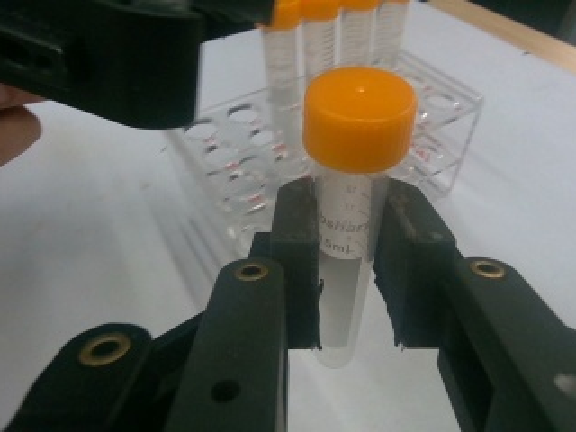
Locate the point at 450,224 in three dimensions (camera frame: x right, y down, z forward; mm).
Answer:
(102, 5, 238)

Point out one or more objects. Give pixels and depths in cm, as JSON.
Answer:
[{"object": "orange cap", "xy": [357, 116], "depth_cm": 6.5}]

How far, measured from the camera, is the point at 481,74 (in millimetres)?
356

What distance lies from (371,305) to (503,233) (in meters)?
0.099

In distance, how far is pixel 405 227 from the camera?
78mm

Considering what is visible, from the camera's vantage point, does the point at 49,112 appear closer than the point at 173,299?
No

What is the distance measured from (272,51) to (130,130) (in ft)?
0.582

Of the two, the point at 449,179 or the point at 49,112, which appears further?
the point at 49,112

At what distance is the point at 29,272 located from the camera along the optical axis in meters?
0.234

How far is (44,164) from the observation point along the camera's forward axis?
0.972 feet

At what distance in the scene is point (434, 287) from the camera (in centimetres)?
7.6

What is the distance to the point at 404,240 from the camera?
77 millimetres

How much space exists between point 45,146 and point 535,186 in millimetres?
359

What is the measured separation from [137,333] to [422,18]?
0.487m

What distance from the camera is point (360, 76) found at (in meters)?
0.073

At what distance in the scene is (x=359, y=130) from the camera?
0.215ft

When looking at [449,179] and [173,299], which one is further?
[449,179]

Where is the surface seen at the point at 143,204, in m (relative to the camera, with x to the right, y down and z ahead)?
(-0.095, -0.008, 0.265)
